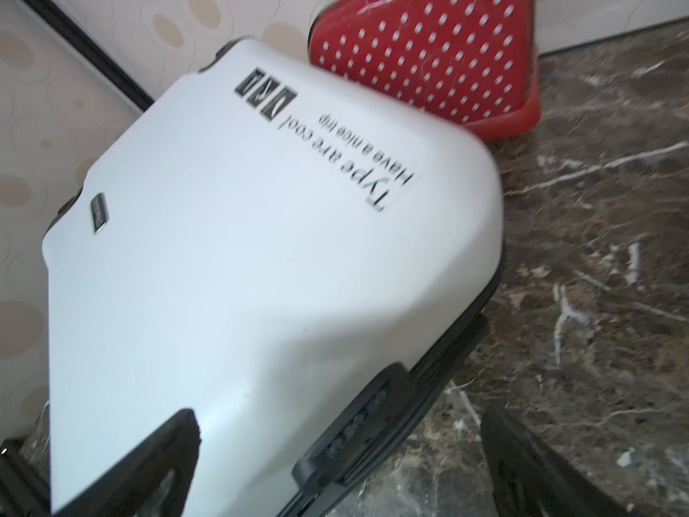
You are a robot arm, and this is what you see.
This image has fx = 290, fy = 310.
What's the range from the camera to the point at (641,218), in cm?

Estimated at 27.8 cm.

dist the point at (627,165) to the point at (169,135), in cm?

~45.4 cm

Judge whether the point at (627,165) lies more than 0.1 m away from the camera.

Yes

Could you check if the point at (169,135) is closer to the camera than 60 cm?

Yes

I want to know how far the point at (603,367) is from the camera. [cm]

I'd estimate 24.4 cm.

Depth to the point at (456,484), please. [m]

The point at (456,484) sits about 0.250 m away.

